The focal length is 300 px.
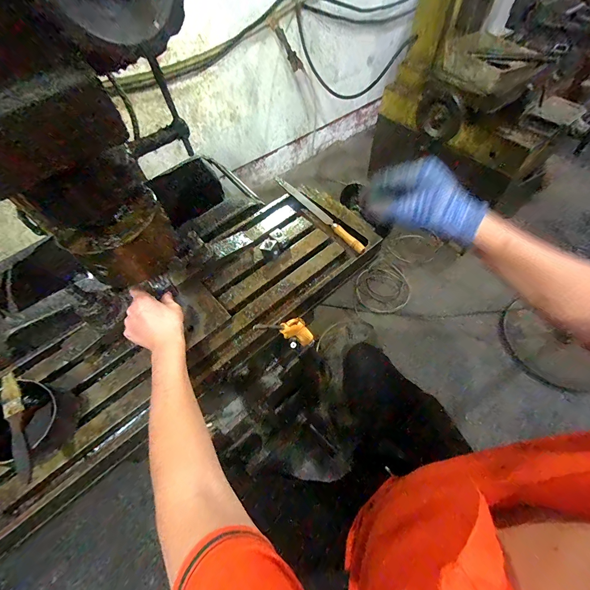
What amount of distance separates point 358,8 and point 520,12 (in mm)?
991

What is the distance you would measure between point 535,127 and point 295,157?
1.317 metres

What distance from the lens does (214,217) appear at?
2.058 ft

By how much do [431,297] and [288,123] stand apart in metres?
1.365

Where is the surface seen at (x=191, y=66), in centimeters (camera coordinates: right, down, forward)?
(-45.6, -101.0, 132.3)

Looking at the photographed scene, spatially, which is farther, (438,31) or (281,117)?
(281,117)

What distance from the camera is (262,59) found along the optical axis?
1.501 metres

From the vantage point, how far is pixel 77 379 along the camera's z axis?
47.6 cm

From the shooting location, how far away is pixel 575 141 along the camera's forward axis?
1.183m

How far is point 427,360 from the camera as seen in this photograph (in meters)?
1.441

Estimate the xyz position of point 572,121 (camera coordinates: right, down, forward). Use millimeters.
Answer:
(1115, -696, 1201)

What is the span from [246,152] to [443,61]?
1.143 m

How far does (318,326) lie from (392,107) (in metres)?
1.180

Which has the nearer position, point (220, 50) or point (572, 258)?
point (572, 258)

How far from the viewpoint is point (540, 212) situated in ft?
5.218

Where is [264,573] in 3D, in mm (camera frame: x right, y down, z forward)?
(-21, 191, 204)

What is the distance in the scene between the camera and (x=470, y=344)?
1371 mm

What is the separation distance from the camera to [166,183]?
693 millimetres

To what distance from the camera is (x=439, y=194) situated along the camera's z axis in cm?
32.9

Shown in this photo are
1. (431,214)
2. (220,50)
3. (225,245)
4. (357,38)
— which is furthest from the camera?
(357,38)

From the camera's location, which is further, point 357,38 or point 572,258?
point 357,38

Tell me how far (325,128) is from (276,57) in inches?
24.26

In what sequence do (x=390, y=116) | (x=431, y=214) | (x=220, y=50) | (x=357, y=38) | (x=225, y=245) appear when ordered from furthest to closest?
(x=357, y=38)
(x=390, y=116)
(x=220, y=50)
(x=225, y=245)
(x=431, y=214)
